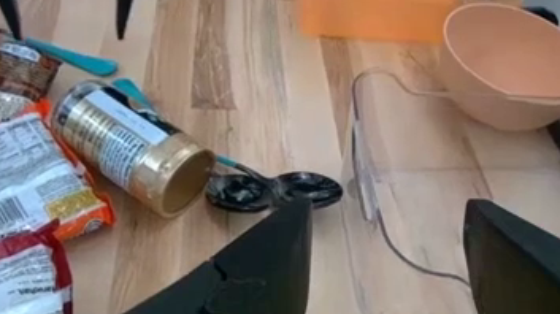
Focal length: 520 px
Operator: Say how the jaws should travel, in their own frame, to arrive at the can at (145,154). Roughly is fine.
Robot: Left by 6 inches / down by 3 inches / forward by 9 inches.
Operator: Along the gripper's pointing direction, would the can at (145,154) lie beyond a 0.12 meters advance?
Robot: Yes.
